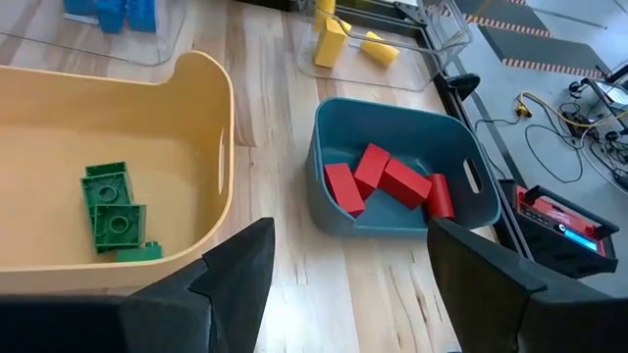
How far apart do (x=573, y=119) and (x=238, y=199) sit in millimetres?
2883

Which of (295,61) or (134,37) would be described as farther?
(295,61)

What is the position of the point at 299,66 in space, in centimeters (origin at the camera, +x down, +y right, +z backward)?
(-17.1, -2.8, -48.1)

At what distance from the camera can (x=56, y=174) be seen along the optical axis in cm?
29.5

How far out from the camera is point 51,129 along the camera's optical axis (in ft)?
1.01

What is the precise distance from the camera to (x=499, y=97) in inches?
88.37

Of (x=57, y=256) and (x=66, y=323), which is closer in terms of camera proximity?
(x=66, y=323)

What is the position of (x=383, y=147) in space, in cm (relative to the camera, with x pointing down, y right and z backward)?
(-4.2, 8.5, -42.0)

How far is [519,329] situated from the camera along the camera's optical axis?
6.4 centimetres

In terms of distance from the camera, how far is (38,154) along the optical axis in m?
0.30

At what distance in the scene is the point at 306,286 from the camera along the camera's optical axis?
31.6cm

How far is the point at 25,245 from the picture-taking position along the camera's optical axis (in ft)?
0.85

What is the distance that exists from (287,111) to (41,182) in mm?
269

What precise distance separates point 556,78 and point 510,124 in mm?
1023

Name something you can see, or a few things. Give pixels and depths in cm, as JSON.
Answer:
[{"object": "yellow tray", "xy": [211, 98], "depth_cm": 29.2}]

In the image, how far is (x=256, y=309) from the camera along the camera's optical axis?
3.43 inches

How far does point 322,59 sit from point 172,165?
0.28 m

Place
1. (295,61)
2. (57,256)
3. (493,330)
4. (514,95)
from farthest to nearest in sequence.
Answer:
(514,95) → (295,61) → (57,256) → (493,330)
